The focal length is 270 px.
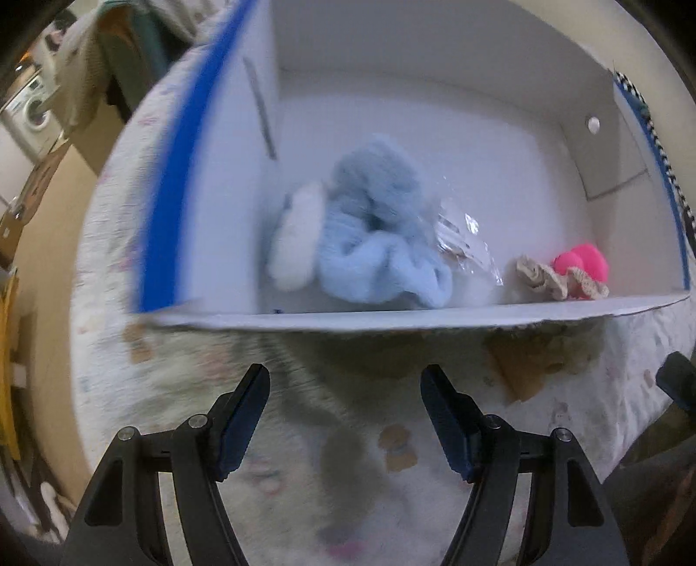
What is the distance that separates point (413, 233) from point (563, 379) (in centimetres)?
16.6

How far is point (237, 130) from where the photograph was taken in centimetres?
8.3

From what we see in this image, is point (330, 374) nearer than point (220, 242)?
No

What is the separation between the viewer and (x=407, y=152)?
0.175 meters

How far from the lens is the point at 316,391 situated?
0.138m

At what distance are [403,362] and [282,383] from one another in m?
0.069

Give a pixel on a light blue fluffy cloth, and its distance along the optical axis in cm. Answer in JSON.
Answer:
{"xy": [374, 244], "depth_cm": 13.0}

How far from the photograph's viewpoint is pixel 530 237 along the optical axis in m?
0.176

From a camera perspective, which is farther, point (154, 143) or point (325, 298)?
point (154, 143)

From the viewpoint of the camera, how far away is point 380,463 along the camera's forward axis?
0.126 metres

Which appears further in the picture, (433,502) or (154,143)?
(154,143)

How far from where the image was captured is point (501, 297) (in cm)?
16.5

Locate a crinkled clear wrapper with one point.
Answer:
(465,244)

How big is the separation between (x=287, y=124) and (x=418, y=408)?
8.43 inches

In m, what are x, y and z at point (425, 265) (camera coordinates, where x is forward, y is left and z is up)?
(0.131, -0.041, 0.016)

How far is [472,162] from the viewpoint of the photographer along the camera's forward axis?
0.587 feet

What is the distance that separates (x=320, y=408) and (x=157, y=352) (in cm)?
10.6

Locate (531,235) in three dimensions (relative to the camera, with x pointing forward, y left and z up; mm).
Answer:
(177, -152, 49)

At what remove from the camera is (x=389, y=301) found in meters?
0.137
